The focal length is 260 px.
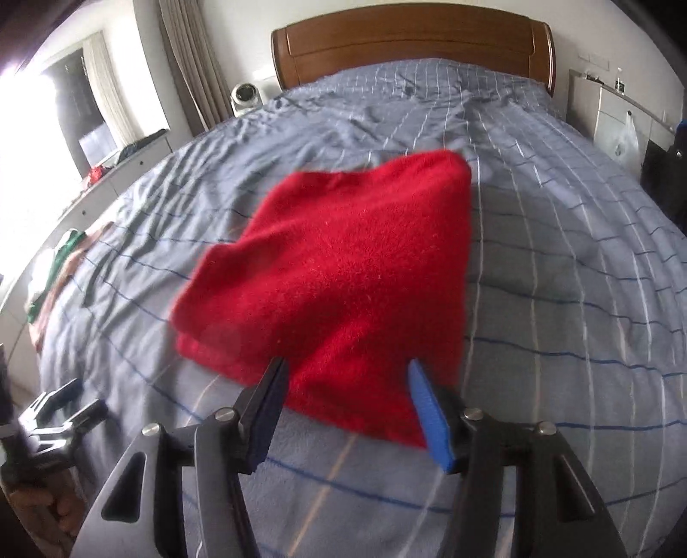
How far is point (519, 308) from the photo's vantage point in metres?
0.159

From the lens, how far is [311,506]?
0.322ft

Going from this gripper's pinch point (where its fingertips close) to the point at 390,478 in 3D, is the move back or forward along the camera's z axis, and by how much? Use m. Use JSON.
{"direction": "back", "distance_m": 0.026}

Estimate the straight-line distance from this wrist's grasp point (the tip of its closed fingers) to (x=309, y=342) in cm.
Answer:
2.4

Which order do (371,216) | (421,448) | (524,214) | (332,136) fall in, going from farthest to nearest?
(332,136) > (524,214) > (371,216) > (421,448)

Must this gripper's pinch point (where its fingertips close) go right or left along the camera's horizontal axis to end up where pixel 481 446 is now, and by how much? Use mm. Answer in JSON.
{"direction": "right", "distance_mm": 36}

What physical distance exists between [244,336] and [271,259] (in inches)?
2.20

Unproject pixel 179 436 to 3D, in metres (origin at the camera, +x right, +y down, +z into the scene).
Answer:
(-0.056, 0.047, 0.064)

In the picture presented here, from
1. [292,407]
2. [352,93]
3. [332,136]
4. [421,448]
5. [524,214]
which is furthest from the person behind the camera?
[352,93]

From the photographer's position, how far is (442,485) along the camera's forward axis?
97mm

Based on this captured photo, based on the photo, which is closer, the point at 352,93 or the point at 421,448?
the point at 421,448

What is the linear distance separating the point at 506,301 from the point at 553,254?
88 mm

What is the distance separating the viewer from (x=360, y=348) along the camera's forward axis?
119mm

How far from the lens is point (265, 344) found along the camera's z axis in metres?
0.133

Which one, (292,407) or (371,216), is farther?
(371,216)

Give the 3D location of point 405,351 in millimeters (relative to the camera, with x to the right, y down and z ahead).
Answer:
(27, 27, 121)

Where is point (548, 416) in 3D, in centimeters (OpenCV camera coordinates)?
(11.7, 7.1, 10.8)

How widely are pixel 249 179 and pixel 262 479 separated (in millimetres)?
373

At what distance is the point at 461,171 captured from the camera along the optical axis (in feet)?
0.671

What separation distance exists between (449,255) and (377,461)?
117mm

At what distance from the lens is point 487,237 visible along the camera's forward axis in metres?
0.207

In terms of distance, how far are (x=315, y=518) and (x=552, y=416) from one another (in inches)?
5.58

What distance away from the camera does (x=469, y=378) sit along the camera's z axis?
0.135 metres

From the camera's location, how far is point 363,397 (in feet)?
0.376

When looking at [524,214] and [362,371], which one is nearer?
[362,371]

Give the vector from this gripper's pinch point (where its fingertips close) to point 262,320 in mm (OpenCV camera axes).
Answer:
(-47, -23, 6)

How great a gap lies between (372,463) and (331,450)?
22mm
